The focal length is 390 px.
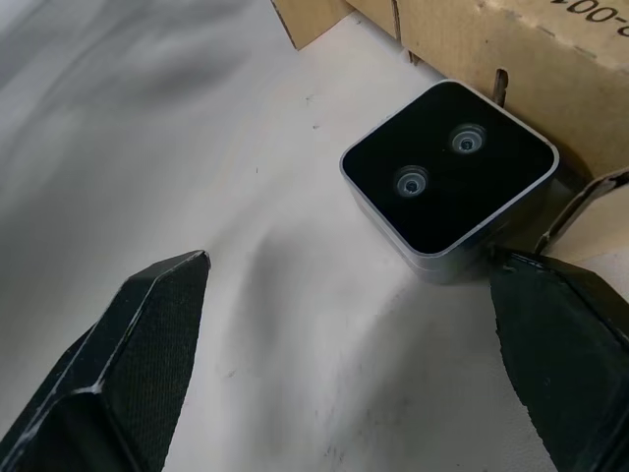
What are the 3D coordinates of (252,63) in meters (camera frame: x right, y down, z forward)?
(-0.026, -0.078, 0.177)

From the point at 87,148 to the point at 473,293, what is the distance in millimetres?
188

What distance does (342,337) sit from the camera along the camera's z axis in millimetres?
113

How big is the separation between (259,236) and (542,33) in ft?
0.32

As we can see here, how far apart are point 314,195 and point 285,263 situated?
26 mm

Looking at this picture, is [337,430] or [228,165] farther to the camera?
[228,165]

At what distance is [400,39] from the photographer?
0.457 ft

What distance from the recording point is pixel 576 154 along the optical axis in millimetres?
99

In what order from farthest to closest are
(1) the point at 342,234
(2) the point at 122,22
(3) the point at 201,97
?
1. (2) the point at 122,22
2. (3) the point at 201,97
3. (1) the point at 342,234

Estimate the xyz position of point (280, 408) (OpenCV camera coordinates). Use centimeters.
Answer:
(-0.8, 4.9, 11.0)

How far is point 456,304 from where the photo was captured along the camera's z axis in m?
0.11

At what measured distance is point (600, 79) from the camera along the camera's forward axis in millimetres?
81

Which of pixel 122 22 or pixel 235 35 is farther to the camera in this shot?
pixel 122 22

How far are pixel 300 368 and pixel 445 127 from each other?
7.9cm

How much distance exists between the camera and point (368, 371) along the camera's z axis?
0.11 metres

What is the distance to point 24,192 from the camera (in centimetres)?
19.7

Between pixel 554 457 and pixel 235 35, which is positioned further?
pixel 235 35

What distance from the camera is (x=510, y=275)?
0.281 ft

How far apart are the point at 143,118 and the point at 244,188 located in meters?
0.08

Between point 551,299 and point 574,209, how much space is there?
33 mm

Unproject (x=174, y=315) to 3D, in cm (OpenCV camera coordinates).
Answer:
(-2.7, 1.6, 7.8)

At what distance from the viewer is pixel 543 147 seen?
0.09m

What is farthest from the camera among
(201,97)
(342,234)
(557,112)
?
(201,97)
